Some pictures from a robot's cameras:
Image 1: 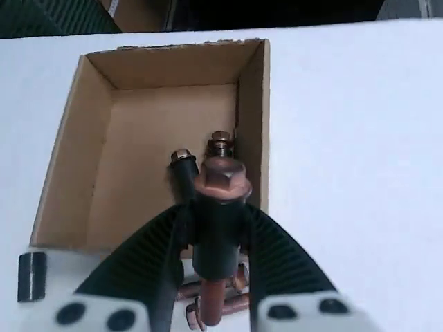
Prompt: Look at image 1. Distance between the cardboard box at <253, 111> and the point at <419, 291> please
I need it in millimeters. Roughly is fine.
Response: about 159 mm

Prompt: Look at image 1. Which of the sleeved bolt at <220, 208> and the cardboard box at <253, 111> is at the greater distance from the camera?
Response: the cardboard box

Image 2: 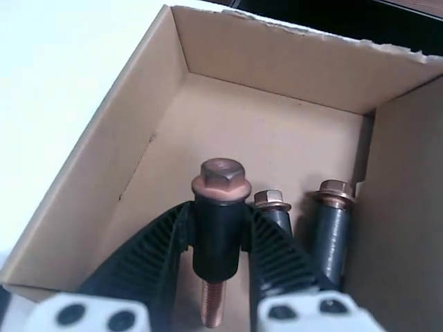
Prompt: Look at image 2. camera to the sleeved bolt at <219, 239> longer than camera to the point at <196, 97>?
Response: no

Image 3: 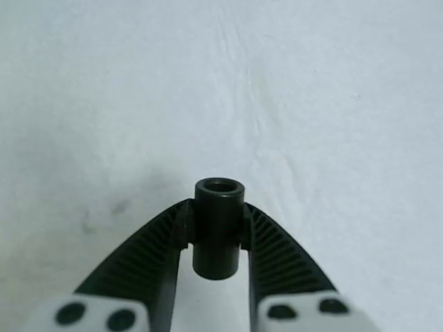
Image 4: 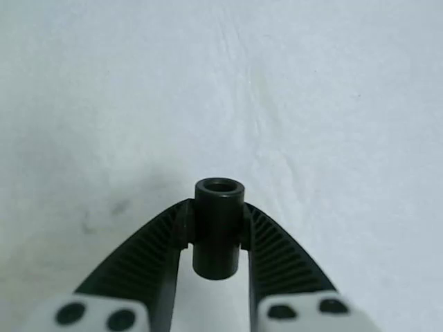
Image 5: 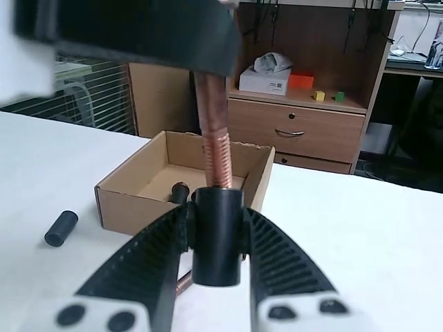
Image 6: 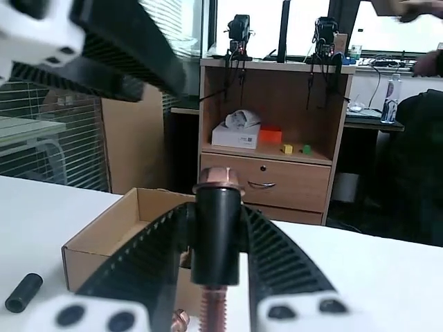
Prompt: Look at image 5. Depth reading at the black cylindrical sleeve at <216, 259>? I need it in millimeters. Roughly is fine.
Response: about 122 mm

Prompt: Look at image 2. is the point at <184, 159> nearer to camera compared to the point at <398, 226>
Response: no

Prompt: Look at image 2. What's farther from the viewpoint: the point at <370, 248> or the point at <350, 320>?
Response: the point at <370, 248>

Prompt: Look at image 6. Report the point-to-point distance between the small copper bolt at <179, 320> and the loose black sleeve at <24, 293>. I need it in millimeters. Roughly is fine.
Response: about 145 mm

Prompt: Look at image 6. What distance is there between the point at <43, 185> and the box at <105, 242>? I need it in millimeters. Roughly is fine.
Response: about 274 mm

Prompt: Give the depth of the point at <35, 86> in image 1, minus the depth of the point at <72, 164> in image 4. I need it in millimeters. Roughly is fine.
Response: 154 mm

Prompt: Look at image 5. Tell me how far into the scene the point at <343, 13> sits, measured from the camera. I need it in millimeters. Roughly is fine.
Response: about 1278 mm

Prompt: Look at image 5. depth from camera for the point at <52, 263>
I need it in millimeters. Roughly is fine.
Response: about 276 mm

